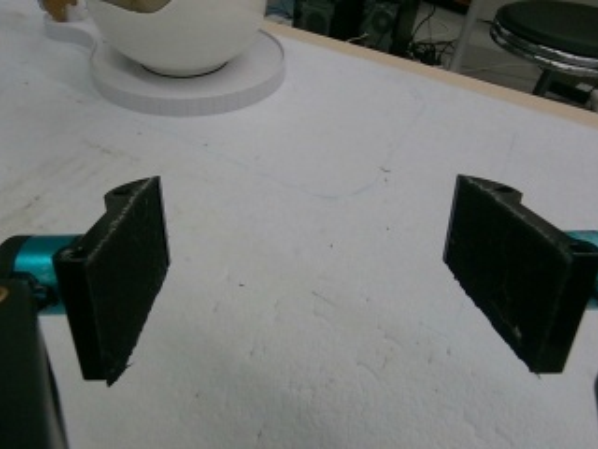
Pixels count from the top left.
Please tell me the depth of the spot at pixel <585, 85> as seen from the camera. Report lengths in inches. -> 65.3 inches
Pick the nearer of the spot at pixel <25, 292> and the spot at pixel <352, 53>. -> The spot at pixel <25, 292>
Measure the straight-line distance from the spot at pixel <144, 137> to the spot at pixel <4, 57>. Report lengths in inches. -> 7.6 inches
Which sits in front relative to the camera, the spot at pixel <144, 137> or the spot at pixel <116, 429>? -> The spot at pixel <116, 429>
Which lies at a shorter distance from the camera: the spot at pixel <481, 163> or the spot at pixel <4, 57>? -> The spot at pixel <481, 163>
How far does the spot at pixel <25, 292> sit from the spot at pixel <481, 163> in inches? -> 11.4 inches
